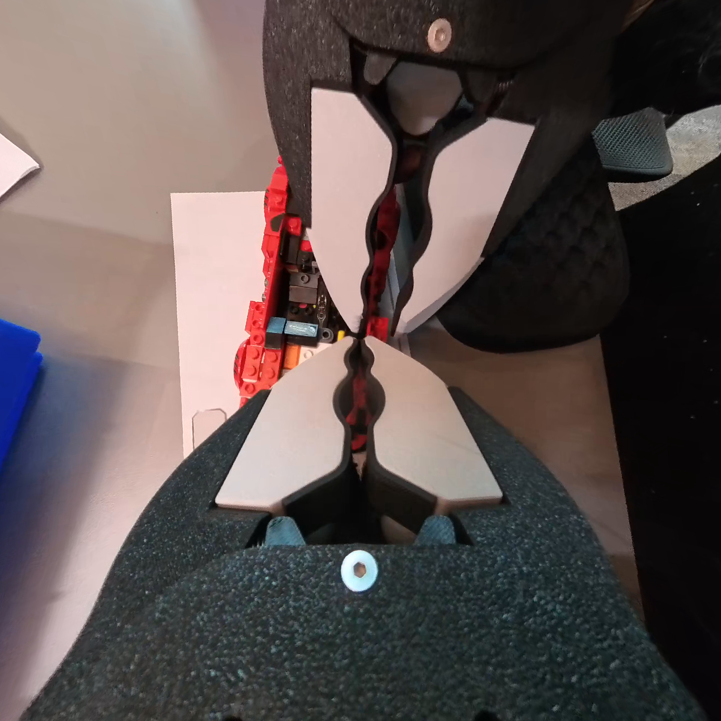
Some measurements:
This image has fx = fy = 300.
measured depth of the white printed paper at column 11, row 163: 0.170 m
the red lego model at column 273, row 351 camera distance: 0.148 m
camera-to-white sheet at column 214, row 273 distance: 0.174 m
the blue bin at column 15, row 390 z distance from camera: 0.128 m
